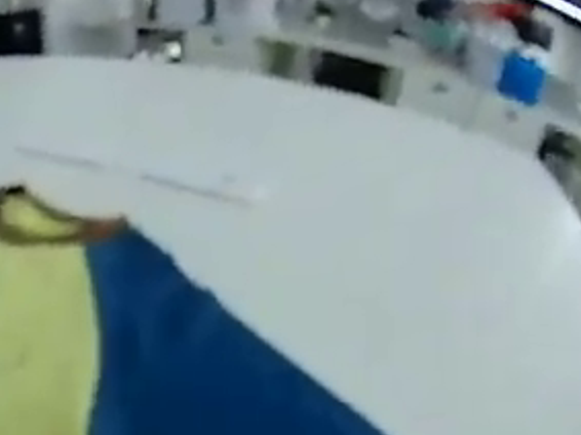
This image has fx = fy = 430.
The camera sees the surface at (438, 150) at a depth of 68cm.
Between the surface at (99, 351) and the surface at (538, 273), the more distant from the lens is the surface at (538, 273).
Going straight from the surface at (438, 150) to the surface at (245, 19) covers 192cm.
